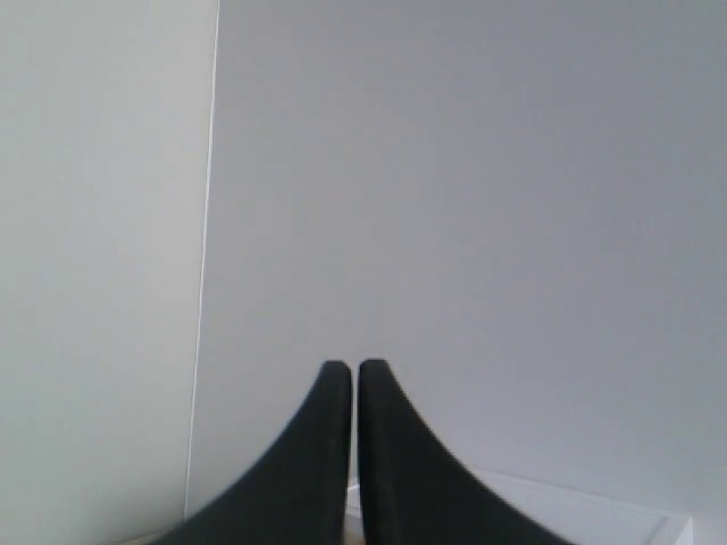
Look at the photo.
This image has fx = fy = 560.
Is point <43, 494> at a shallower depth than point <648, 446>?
No

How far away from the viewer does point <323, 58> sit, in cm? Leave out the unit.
85.7

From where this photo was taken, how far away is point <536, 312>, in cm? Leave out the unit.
68.0

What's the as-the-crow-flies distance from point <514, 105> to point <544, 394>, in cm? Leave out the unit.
35.4

